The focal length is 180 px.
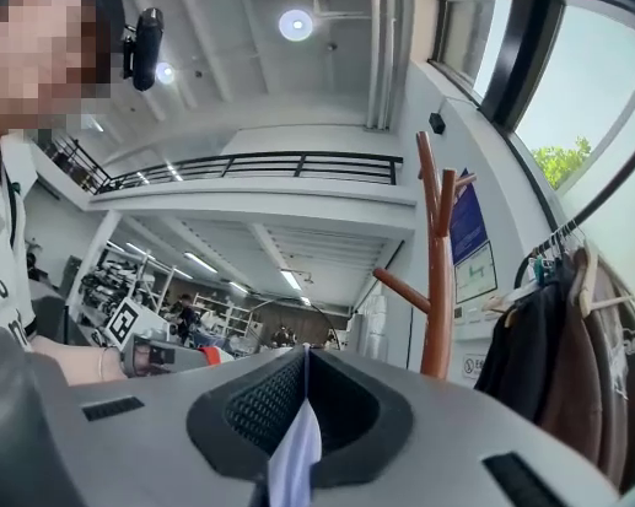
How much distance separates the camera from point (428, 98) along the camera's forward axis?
1286 millimetres

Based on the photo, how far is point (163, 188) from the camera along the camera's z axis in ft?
8.071

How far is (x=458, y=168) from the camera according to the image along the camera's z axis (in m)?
0.898

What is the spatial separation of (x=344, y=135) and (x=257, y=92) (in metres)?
2.423

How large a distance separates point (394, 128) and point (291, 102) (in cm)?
218.0

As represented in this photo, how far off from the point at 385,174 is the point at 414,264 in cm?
133.9

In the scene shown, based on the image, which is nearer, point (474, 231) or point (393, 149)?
point (474, 231)

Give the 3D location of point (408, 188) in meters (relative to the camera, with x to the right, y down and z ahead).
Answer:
(0.960, -0.685, 1.803)

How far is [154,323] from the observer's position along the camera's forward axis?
20.9cm

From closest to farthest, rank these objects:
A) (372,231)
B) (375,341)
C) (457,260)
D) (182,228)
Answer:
(457,260), (375,341), (372,231), (182,228)

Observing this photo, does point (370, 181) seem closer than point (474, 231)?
No

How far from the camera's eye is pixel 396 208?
1.816m

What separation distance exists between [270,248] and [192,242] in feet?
6.410

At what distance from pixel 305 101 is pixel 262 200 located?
281.3 cm

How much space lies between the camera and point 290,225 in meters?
2.102

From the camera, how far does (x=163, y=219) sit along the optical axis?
2.806 metres

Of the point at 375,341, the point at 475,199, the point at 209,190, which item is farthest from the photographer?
the point at 209,190

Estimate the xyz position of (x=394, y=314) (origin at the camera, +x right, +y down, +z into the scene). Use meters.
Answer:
(0.657, 0.518, 1.473)

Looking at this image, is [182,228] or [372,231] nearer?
[372,231]

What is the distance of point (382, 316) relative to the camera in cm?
148.4

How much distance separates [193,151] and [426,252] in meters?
5.138

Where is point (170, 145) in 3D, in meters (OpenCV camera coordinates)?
(-3.878, -2.901, 3.698)

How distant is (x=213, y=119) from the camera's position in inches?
137.27
